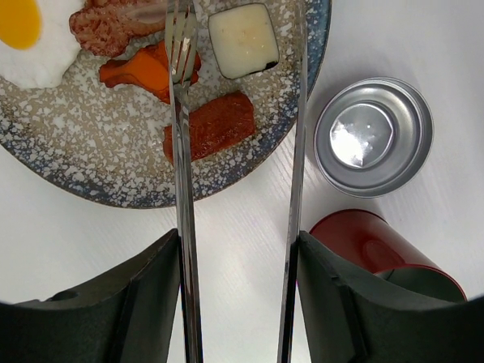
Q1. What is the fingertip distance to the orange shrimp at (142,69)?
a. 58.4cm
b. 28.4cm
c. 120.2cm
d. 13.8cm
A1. d.

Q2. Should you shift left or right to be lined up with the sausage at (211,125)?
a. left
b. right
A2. a.

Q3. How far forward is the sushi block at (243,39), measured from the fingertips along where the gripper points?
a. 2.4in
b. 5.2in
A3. b.

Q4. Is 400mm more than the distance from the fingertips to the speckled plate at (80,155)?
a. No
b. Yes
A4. b.

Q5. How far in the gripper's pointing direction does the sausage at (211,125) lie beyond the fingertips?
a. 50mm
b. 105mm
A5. b.

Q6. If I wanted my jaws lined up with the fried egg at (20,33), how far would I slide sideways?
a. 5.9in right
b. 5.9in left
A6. b.

